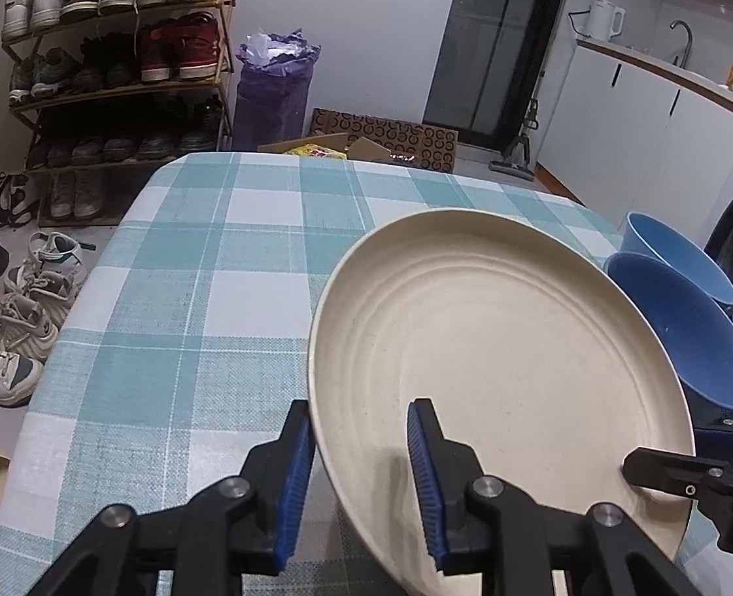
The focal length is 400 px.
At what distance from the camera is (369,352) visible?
0.156 meters

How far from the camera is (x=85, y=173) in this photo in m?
1.000

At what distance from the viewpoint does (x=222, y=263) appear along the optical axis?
12.51 inches

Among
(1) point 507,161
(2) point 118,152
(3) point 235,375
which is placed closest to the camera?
(3) point 235,375

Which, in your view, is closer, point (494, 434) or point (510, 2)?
point (494, 434)

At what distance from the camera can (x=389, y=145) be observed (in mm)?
1229

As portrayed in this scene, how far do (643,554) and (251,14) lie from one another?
1295mm

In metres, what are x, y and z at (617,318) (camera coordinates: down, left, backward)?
(0.011, -0.144, -0.199)

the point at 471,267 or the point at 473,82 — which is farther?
the point at 473,82

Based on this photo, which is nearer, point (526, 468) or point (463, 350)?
point (526, 468)

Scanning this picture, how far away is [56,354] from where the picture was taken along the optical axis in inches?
8.29

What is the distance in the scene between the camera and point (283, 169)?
0.479 m

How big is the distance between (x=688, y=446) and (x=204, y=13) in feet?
3.855

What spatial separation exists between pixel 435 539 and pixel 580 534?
0.031 m

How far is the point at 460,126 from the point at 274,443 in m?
2.160

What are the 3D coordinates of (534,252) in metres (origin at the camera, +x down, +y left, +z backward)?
(-0.026, -0.095, -0.213)

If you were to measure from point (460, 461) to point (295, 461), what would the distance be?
0.131 ft

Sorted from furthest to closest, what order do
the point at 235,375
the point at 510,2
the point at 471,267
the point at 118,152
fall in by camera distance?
the point at 510,2 > the point at 118,152 > the point at 235,375 > the point at 471,267

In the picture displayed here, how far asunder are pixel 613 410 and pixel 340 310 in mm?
148

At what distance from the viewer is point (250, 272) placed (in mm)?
316

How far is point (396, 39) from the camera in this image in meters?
1.061

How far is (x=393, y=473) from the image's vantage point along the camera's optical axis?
12.7 centimetres

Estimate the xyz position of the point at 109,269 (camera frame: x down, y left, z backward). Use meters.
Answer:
(-0.025, 0.213, -0.284)
